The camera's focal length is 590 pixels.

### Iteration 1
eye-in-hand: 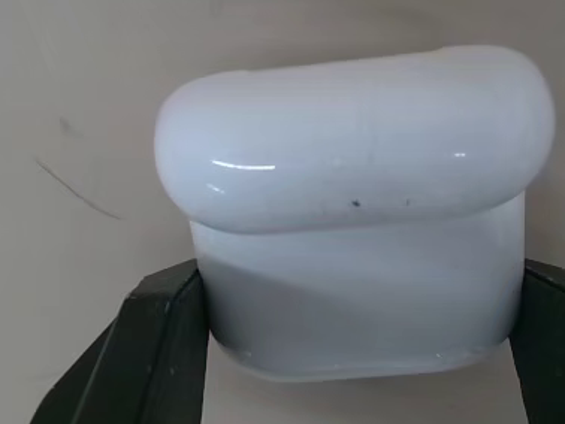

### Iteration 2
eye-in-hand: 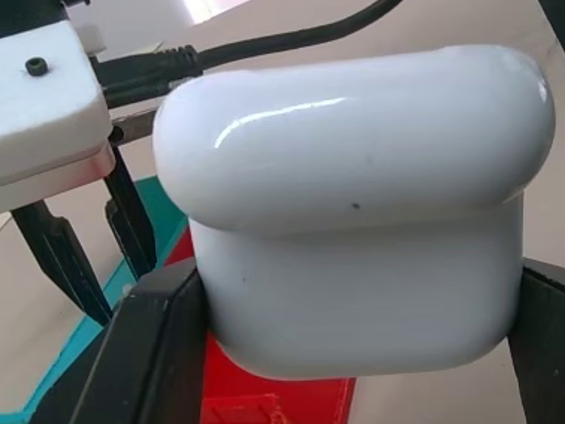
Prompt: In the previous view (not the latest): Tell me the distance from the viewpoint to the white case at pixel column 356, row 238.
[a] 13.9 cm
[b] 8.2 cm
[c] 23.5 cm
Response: [b]

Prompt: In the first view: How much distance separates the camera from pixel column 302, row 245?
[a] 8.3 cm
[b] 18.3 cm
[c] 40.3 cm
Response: [a]

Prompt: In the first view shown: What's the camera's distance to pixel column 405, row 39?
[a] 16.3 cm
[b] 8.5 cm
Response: [b]

